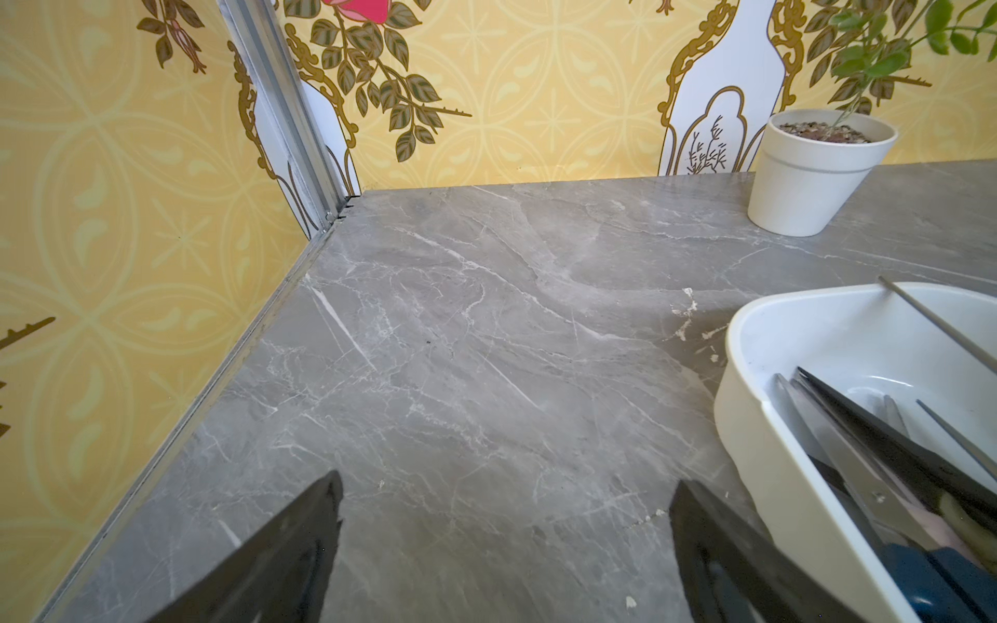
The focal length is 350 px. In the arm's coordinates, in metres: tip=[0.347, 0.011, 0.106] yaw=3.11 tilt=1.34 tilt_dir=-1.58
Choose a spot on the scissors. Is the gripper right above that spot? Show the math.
Scissors: pixel (881, 501)
Where the gripper would land: (519, 597)
Gap right in the picture ≈ 0.162 m
Gap up in the picture ≈ 0.023 m
Picture right, in the arm's axes = (cos(yaw), sin(yaw)) = (cos(3.11), sin(3.11)) = (-1.000, 0.032)
Picture up, in the arm's axes = (-sin(yaw), cos(yaw)) = (-0.032, -1.000)
Move = gap right × picture right + gap up × picture up = 0.162 × (-1.000, 0.032) + 0.023 × (-0.032, -1.000) = (-0.163, -0.018) m
Target = tip + move = (0.347, 0.011) + (-0.163, -0.018) = (0.184, -0.007) m
Length of the move = √((-0.163)² + (-0.018)²) = 0.164 m
Lined up (within 0.02 m)? 0.164 ≥ 0.02, so no
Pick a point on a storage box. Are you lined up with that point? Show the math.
Storage box: pixel (755, 410)
Where the gripper would land: (519, 597)
Gap right in the picture ≈ 0.109 m
Gap up in the picture ≈ 0.047 m
Picture right, in the arm's axes = (cos(yaw), sin(yaw)) = (cos(3.11), sin(3.11)) = (-1.000, 0.032)
Picture up, in the arm's axes = (-sin(yaw), cos(yaw)) = (-0.032, -1.000)
Move = gap right × picture right + gap up × picture up = 0.109 × (-1.000, 0.032) + 0.047 × (-0.032, -1.000) = (-0.111, -0.044) m
Target = tip + move = (0.347, 0.011) + (-0.111, -0.044) = (0.236, -0.033) m
Length of the move = √((-0.111)² + (-0.044)²) = 0.119 m
Lined up (within 0.02 m)? 0.119 ≥ 0.02, so no
